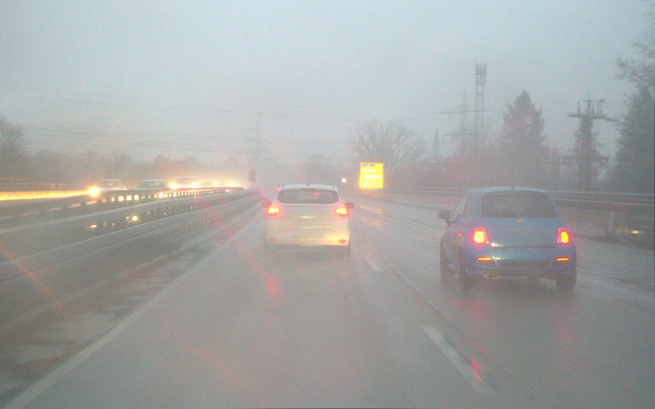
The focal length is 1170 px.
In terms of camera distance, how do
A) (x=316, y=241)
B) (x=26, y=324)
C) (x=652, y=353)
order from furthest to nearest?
(x=316, y=241), (x=652, y=353), (x=26, y=324)

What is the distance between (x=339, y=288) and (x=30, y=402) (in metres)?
14.2

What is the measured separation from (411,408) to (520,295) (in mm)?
7587

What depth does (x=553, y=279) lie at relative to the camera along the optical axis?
15.3 m

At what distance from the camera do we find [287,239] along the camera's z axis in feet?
72.3

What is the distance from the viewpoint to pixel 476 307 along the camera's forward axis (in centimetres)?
1535

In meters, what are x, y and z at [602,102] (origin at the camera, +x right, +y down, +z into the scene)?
(3.67, -1.29, 15.48)

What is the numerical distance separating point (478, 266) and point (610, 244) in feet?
5.91

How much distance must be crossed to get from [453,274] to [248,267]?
725cm

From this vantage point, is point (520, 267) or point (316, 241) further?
point (316, 241)

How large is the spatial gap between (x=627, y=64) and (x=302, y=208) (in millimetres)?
8365

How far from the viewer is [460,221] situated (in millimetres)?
15512

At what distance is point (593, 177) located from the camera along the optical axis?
15482 millimetres

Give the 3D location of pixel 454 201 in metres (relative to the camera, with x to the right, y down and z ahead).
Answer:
(1.70, 0.01, 15.39)

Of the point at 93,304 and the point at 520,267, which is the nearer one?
the point at 93,304

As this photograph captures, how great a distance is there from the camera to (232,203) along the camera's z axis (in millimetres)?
21729

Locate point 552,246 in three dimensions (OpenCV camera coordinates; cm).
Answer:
(298, 60, 1531)

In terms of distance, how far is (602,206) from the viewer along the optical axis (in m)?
15.4

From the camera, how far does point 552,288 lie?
600 inches

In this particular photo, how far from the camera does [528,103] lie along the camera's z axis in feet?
50.5

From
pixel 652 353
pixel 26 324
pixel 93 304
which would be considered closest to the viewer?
pixel 26 324

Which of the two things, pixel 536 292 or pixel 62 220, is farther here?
pixel 62 220

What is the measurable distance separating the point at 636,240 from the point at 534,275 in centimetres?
141
